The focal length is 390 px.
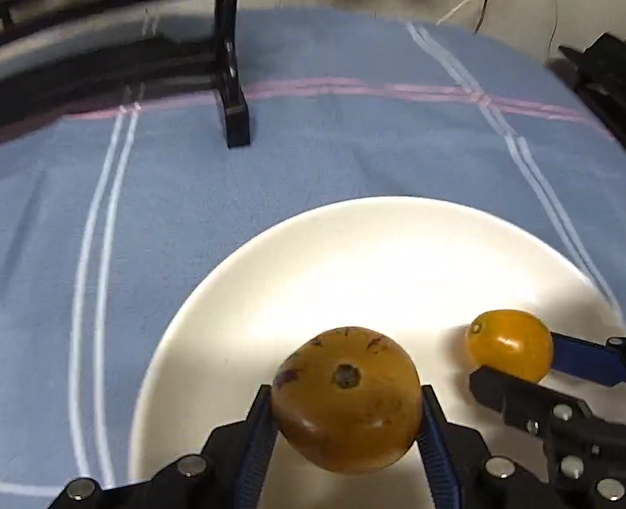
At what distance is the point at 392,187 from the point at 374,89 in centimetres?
11.8

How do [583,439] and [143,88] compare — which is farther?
[143,88]

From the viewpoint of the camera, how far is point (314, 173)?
0.805 feet

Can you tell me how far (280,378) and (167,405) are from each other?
4.8cm

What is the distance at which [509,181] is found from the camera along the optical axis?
0.254m

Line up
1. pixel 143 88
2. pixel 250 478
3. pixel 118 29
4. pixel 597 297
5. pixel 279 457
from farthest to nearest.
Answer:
pixel 118 29
pixel 143 88
pixel 597 297
pixel 279 457
pixel 250 478

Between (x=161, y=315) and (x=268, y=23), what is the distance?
13.84 inches

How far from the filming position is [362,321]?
174 millimetres

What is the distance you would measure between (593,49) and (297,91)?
1044 mm

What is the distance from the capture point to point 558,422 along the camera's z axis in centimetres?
9.7

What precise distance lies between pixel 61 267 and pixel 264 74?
22.8 centimetres

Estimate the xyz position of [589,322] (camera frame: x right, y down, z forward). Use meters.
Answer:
(0.154, 0.035, 0.172)

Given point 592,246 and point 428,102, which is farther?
point 428,102

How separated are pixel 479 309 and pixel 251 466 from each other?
146mm

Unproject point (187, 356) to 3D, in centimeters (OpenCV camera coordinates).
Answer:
(-4.7, 3.7, 13.4)

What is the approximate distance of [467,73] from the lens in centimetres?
34.3

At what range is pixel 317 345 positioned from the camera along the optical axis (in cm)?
11.3

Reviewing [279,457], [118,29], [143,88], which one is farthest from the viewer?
[118,29]

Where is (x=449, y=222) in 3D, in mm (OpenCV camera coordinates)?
(71, -18, 191)

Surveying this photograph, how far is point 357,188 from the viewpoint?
0.783 ft

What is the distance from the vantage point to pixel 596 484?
0.055 meters

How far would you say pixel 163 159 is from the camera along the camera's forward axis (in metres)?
0.247

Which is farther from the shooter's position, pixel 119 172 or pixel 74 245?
pixel 119 172
